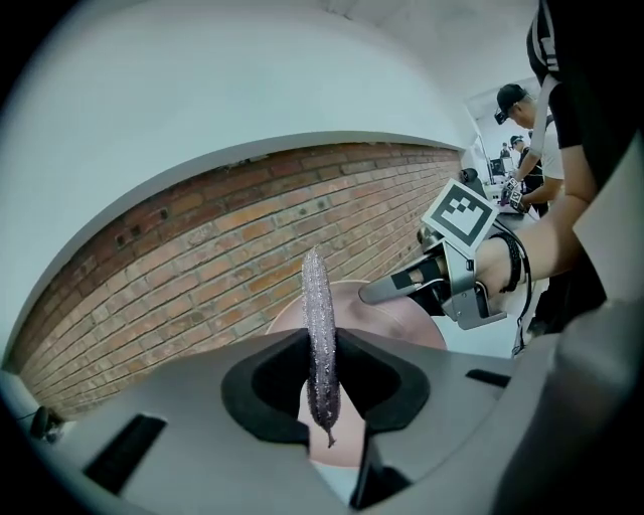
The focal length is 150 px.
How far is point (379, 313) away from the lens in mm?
209

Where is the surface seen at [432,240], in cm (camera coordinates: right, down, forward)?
(11.8, -1.5, 14.0)

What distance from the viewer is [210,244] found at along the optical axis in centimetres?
43.3

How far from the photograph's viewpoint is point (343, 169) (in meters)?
0.647

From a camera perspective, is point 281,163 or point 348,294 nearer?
point 348,294

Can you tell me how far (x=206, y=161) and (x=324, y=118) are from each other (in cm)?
40.9

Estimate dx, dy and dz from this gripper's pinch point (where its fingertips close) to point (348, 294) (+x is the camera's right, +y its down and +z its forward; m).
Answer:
(0.033, 0.005, 0.111)

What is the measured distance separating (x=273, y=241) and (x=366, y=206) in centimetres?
48.2

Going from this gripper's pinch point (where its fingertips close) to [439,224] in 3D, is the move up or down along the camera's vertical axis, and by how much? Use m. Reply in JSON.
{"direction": "up", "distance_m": 0.085}

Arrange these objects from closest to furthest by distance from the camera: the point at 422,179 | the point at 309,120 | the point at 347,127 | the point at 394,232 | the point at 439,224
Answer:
the point at 439,224, the point at 309,120, the point at 347,127, the point at 394,232, the point at 422,179

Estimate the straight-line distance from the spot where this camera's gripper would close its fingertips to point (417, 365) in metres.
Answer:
0.069

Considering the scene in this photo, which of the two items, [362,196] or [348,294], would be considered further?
[362,196]

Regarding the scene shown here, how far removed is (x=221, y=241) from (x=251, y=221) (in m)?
0.118

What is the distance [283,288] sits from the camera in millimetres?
547

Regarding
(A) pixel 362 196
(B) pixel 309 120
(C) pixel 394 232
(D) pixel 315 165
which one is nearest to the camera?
(B) pixel 309 120

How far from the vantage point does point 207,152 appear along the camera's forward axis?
0.290m

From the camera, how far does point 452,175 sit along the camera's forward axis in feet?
4.497

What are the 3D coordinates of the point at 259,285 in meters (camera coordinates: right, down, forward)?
(-0.217, 0.106, 0.507)

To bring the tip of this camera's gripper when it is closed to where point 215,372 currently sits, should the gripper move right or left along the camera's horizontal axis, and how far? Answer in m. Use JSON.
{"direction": "left", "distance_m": 0.048}

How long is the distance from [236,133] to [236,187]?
18.4 centimetres

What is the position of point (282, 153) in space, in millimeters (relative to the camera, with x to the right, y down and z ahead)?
(-150, -395, 517)

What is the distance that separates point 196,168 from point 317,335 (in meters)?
0.519

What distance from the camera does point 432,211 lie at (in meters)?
0.138

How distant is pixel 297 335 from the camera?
0.085 m

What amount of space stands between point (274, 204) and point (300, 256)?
0.216m

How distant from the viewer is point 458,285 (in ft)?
0.402

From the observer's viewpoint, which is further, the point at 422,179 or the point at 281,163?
the point at 422,179
